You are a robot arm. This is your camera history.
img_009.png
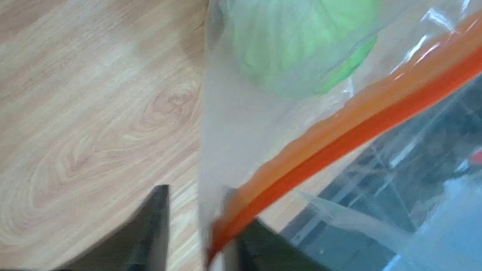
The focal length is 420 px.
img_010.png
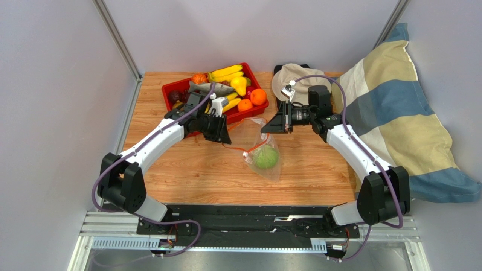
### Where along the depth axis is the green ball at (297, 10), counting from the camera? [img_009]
~325 millimeters

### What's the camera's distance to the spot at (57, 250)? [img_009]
~264 millimeters

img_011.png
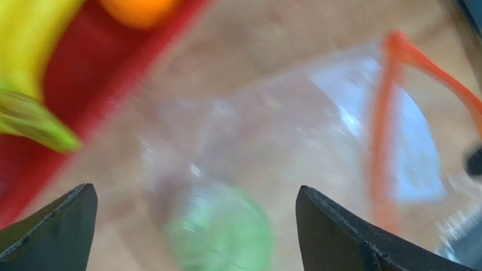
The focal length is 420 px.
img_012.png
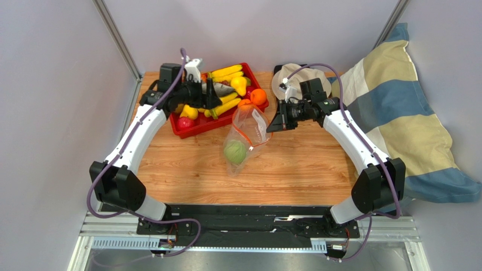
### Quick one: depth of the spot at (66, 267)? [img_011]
~110 millimeters

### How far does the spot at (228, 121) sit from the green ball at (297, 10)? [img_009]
~99 millimeters

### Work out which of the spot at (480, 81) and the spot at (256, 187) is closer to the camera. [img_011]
the spot at (256, 187)

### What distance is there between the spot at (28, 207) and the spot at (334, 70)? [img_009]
~252 millimeters

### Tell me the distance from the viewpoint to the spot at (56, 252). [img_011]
~101 millimeters

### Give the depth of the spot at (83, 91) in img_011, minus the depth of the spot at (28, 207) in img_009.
118 millimeters

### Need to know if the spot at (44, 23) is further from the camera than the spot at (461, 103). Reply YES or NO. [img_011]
NO

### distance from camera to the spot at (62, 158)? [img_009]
~252 millimeters

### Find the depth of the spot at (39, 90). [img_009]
~235 millimeters

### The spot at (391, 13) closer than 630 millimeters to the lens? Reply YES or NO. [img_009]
YES

